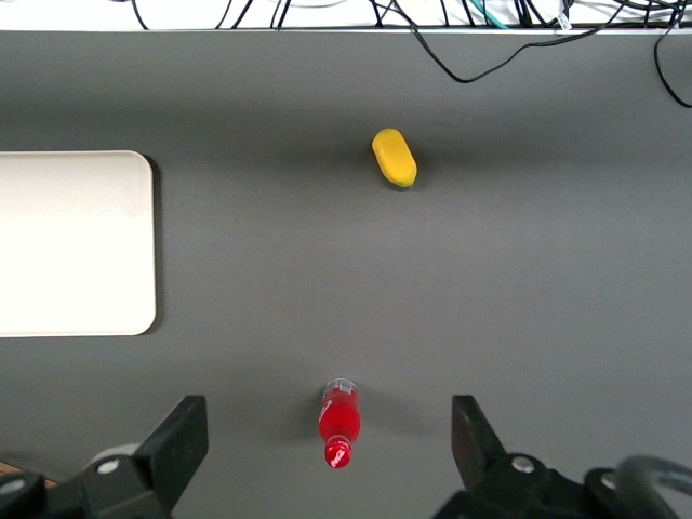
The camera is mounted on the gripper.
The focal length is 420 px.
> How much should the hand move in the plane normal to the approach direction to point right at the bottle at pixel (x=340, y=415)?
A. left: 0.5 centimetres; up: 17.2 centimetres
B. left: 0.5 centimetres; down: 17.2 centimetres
B.
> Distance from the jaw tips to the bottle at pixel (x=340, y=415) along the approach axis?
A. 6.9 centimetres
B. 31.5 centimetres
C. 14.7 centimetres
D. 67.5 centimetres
B.
